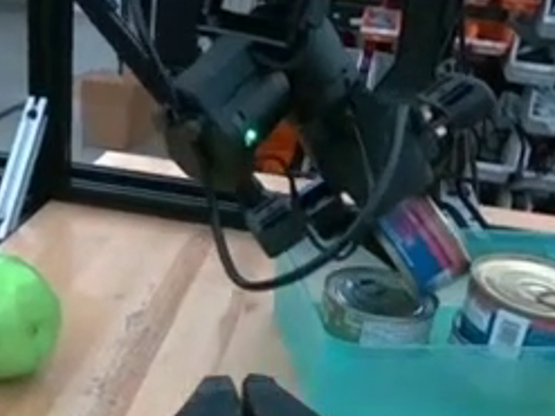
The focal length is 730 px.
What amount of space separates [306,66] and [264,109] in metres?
0.041

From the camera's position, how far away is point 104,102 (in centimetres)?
325.9

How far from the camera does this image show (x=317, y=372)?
45.5 cm

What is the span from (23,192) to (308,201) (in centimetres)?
32.1

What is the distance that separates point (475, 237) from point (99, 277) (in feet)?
1.021

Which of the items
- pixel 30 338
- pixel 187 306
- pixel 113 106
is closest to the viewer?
pixel 30 338

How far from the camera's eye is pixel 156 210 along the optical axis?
73.9 centimetres

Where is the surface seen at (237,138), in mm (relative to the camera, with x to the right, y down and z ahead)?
(-25, -39, 424)

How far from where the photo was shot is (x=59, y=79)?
71.0 centimetres

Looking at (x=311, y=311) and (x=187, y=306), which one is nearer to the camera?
(x=311, y=311)

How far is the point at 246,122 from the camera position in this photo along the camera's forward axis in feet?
1.400

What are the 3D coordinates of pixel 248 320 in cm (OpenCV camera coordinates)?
(-2.4, 8.8, 56.8)

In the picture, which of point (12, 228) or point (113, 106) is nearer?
point (12, 228)

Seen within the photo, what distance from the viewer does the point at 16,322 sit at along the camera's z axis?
42.4cm

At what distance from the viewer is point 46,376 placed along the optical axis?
0.462m

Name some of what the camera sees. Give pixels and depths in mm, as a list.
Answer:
- can (425, 241): 478 mm

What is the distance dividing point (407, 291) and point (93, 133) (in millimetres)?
3003

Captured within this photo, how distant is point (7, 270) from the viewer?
0.437 meters
